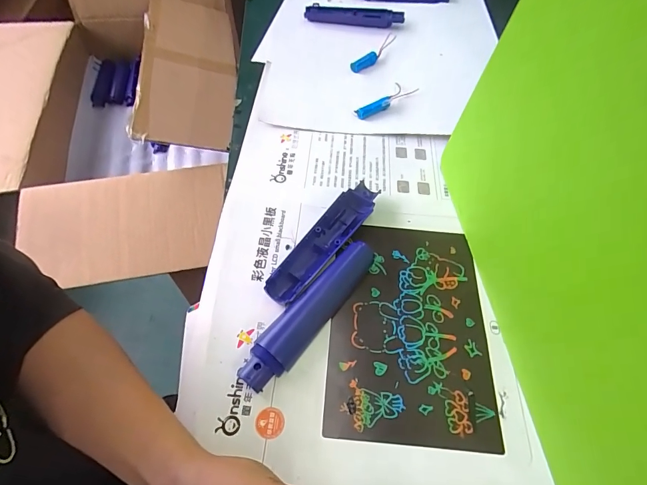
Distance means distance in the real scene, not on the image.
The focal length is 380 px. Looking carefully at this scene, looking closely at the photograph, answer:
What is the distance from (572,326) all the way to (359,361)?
41.0 cm

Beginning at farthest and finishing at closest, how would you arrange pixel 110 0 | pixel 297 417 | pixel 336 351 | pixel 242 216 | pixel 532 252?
pixel 110 0, pixel 532 252, pixel 242 216, pixel 336 351, pixel 297 417

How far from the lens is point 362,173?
456 millimetres

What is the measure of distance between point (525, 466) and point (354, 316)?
0.18 meters

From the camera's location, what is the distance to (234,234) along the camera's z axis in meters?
0.40

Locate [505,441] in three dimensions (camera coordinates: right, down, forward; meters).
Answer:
(0.146, 0.160, 0.302)

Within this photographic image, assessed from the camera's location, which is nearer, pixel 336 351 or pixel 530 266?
pixel 336 351

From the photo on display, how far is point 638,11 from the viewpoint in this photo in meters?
0.30

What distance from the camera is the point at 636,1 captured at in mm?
290

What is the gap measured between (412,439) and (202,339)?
0.20 metres

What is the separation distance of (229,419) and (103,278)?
1.152ft

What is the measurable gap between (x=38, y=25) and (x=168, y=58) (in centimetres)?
32.0

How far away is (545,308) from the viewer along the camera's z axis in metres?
0.57

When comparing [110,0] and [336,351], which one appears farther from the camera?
[110,0]

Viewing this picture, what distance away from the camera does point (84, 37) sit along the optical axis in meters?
0.80

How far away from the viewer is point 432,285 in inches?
14.80

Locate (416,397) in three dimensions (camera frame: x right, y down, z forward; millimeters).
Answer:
(79, 131, 319)

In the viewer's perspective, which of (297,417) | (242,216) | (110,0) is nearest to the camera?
(297,417)

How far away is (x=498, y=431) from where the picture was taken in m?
0.31

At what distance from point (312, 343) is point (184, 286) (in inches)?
28.50

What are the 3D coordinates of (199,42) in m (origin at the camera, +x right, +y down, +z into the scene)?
(-0.271, -0.435, 0.823)

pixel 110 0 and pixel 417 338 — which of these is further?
pixel 110 0

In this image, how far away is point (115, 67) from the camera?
84.1 cm
